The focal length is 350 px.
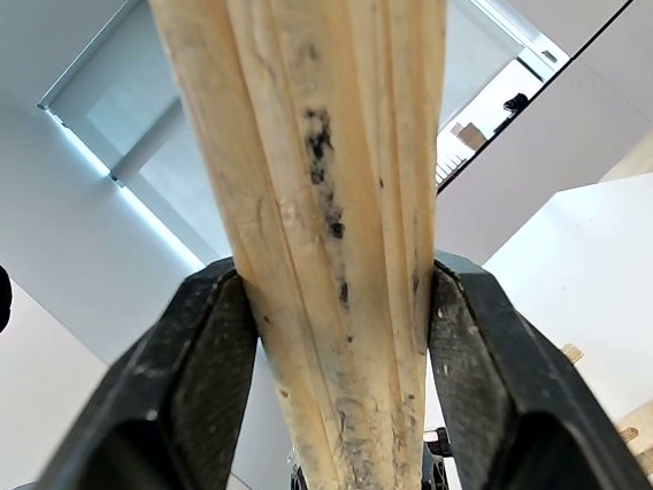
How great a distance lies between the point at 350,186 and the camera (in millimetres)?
63

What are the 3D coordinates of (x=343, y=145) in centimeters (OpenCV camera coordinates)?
(0.3, -1.7, 6.0)

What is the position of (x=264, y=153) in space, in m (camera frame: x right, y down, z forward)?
(-0.011, -0.016, 0.062)

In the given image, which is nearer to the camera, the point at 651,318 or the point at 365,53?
the point at 365,53

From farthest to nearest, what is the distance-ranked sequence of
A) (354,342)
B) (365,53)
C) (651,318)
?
(651,318) → (354,342) → (365,53)

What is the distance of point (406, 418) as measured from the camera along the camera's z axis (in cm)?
9.4

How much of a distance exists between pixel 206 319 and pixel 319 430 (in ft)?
0.176

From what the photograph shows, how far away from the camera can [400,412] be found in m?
0.092

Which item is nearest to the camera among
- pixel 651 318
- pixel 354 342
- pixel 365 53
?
pixel 365 53

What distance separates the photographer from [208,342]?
6.2cm

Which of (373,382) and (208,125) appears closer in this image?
(208,125)

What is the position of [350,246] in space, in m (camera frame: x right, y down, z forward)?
(0.005, 0.000, 0.067)

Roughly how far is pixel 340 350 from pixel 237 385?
0.024 metres

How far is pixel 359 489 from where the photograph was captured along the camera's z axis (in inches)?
4.25

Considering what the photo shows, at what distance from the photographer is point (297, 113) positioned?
0.193 ft

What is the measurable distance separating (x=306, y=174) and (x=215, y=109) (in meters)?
0.019

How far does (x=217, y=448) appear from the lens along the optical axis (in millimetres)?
66

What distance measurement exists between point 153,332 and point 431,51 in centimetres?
6.8

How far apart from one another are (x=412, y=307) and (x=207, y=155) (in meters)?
0.052

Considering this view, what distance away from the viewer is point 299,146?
0.061 m

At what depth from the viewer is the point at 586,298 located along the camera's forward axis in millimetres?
480

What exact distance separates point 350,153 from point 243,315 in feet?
0.136

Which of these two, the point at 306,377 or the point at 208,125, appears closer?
the point at 208,125
